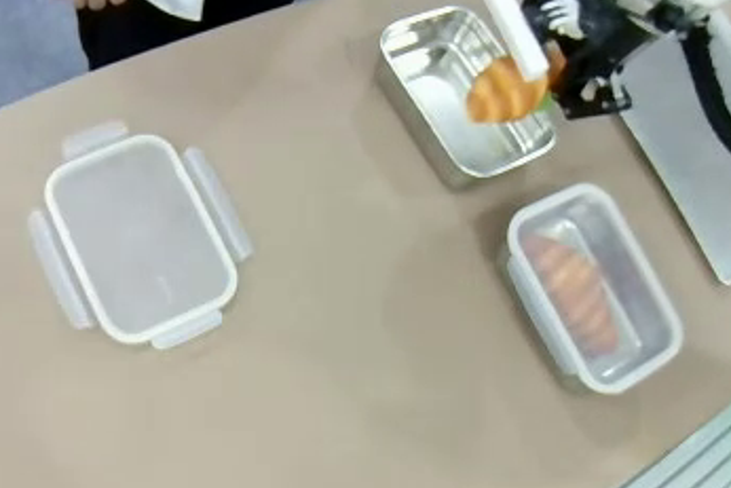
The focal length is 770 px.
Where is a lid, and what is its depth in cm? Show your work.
Position in the image: (151, 260)
Opposite edges: (73, 266), (205, 210)
Size in the image = √((205 − 73)² + (266 − 210)²) = 143 px
Real size ≈ 13.1 cm
Distance = focal length × real size / size in the image = 770 × 13.1 / 143 = 70.5 cm
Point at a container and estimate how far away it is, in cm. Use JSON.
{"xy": [577, 214], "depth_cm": 73.5}
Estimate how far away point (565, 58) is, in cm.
56.0
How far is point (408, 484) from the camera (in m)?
0.667
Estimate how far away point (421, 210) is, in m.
0.736
